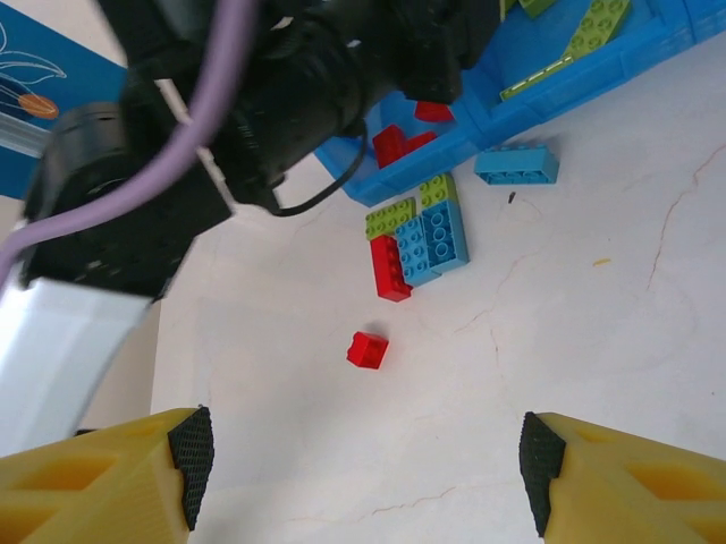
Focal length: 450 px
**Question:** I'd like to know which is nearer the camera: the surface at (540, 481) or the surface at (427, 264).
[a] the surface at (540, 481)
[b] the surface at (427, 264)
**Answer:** [a] the surface at (540, 481)

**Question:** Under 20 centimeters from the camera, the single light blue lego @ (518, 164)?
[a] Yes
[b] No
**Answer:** [b] No

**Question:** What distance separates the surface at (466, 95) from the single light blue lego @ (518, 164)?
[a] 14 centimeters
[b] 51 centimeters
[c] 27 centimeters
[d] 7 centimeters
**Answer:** [d] 7 centimeters

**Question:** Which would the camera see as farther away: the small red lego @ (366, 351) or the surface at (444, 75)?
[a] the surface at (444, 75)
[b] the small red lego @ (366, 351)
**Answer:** [b] the small red lego @ (366, 351)

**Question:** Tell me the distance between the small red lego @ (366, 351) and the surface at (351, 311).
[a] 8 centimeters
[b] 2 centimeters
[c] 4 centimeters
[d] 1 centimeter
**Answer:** [a] 8 centimeters

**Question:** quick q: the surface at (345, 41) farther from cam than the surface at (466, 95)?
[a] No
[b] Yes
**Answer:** [a] No

